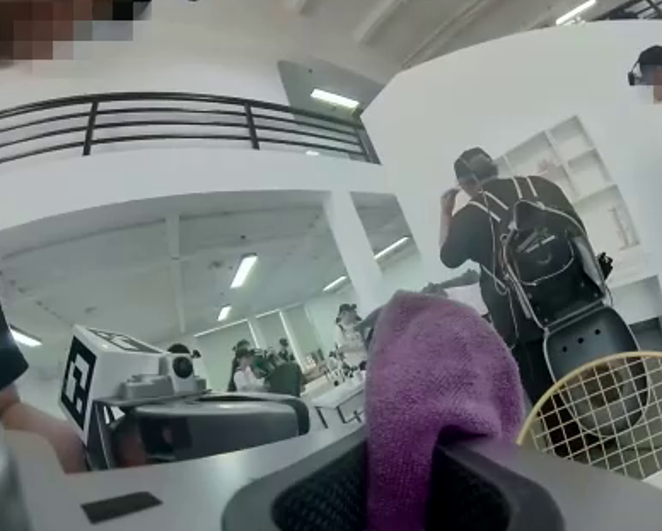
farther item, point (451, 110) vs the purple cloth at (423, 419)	Point (451, 110).
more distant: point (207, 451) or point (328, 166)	Point (328, 166).
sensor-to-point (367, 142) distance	364 centimetres.
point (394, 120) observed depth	299 centimetres.
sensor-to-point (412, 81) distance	268 centimetres.
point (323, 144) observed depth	329 centimetres.
